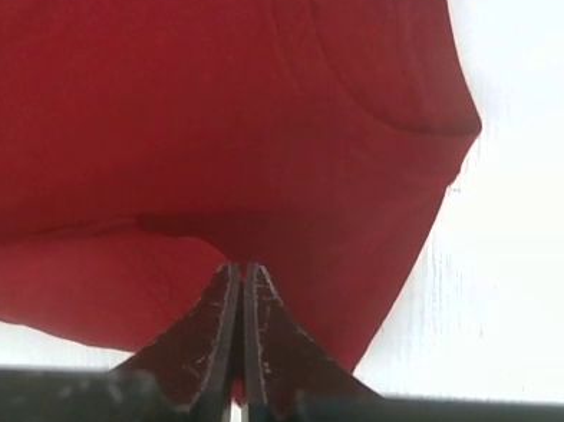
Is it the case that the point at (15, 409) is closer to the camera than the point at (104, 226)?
yes
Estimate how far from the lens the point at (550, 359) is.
The range from the camera to the point at (550, 359) is 28.7 cm.
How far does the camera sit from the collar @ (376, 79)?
Along the camera's viewing axis, the collar @ (376, 79) is 29.0 cm out.
